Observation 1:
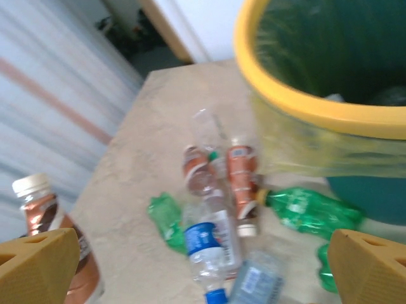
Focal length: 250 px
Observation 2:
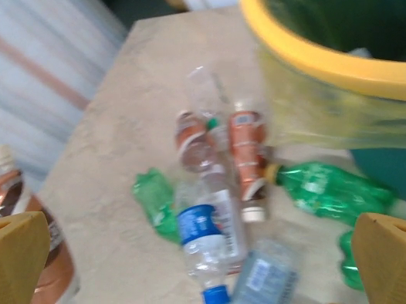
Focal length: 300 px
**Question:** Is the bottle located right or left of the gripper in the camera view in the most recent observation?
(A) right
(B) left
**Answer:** A

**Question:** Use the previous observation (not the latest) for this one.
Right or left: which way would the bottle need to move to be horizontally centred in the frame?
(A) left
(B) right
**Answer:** A

